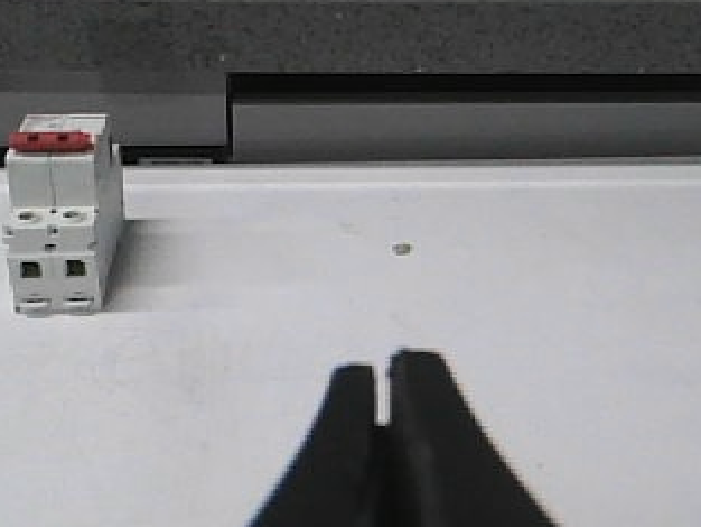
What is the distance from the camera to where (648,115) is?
0.591 m

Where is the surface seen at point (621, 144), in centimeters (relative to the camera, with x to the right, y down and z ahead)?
(14.9, -6.5, 60.0)

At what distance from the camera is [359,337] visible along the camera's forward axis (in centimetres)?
45.6

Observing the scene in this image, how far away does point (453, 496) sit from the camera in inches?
3.43

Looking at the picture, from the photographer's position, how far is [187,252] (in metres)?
0.509

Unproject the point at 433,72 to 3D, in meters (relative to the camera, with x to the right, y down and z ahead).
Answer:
(0.042, -0.096, 0.550)

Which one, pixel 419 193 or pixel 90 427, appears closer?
pixel 90 427

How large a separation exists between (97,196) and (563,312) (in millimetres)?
202

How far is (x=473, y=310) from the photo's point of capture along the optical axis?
0.474 metres

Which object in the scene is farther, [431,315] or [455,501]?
[431,315]

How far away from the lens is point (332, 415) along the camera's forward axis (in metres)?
0.102

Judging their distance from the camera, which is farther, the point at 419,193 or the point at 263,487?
the point at 419,193

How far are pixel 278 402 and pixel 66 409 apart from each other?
0.077m

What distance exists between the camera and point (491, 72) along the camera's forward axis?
0.550 m

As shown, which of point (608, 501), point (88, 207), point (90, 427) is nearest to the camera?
point (608, 501)

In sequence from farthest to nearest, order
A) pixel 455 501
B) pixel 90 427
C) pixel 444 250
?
pixel 444 250
pixel 90 427
pixel 455 501

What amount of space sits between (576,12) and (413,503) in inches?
18.96

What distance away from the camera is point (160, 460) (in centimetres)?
39.4

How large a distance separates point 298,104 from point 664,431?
264 mm

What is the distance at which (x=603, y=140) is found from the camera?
23.56 inches

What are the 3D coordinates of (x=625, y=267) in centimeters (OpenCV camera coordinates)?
(12.6, 0.2, 50.3)

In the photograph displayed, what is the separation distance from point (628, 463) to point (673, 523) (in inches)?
1.15

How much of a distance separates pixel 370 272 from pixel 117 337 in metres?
0.115
